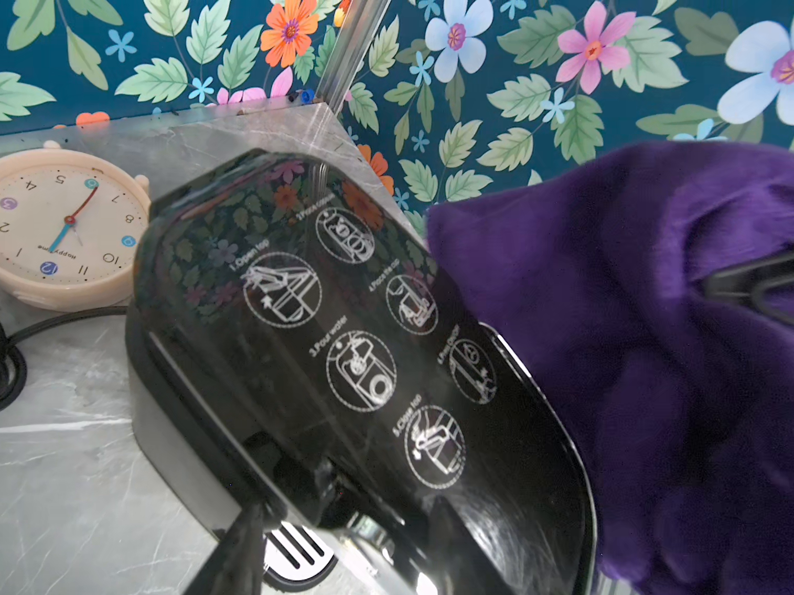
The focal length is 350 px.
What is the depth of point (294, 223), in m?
0.122
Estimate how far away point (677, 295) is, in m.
0.102
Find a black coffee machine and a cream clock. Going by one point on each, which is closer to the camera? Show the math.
Black coffee machine: pixel (328, 372), depth ≈ 10.4 cm
Cream clock: pixel (52, 208), depth ≈ 28.0 cm
Comparison: 10.4 < 28.0
Closer: black coffee machine
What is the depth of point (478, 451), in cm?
11.1
